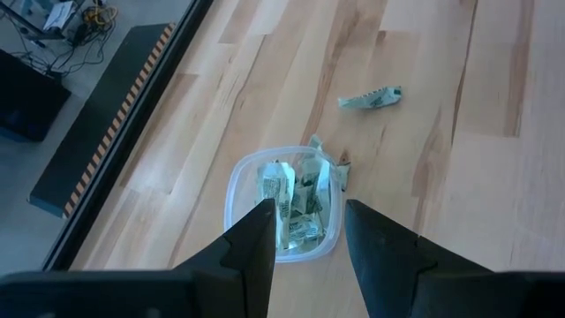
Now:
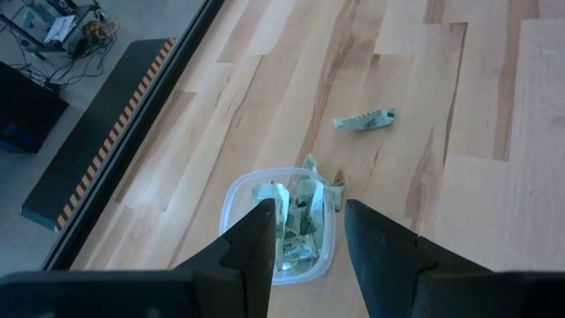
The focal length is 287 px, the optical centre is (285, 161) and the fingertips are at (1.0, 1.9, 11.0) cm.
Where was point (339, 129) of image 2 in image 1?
[344, 108]
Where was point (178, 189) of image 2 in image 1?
[183, 171]
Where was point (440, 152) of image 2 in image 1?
[449, 129]
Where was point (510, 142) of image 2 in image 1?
[521, 118]
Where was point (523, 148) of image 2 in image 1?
[535, 124]
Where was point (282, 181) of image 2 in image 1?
[287, 160]
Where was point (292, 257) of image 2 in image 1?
[298, 236]
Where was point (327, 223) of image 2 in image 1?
[334, 202]
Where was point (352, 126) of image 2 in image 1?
[358, 105]
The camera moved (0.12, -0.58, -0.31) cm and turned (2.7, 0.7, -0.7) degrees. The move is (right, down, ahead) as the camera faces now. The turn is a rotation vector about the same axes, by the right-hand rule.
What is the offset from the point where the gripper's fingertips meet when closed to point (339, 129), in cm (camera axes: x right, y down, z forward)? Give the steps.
Same point in image 1: (344, 108)
Lens distortion: small
With the camera's turn undone = (344, 108) rotated by (-2.7, -0.7, 0.7) degrees = (340, 123)
Shift in y = 123 - 129 = -6 px, too small to triangulate
Depth by eye ≈ 28.6 cm
Right of the camera = (x - centre x) * depth / focal length = (339 - 285) * 28.6 / 287 = 5.4 cm
Down from the camera = (y - centre y) * depth / focal length = (129 - 161) * 28.6 / 287 = -3.2 cm
Offset = (right, down, depth) - fingertips = (5.4, -3.2, 28.6) - (1.0, 1.9, 11.0) = (4.4, -5.1, 17.6) cm
Between the fingers? no
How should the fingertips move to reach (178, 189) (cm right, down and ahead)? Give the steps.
Same point in image 1: (183, 171)
Lens distortion: small
With the camera's turn undone = (183, 171) rotated by (-2.7, -0.7, 0.7) degrees = (179, 183)
Shift in y = 183 - 189 = -6 px, too small to triangulate
Depth by eye ≈ 32.4 cm
Right of the camera = (x - centre x) * depth / focal length = (178 - 285) * 32.4 / 287 = -12.1 cm
Down from the camera = (y - centre y) * depth / focal length = (189 - 161) * 32.4 / 287 = 3.2 cm
Offset = (right, down, depth) - fingertips = (-12.1, 3.2, 32.4) - (1.0, 1.9, 11.0) = (-13.1, 1.3, 21.4) cm
Between the fingers? no
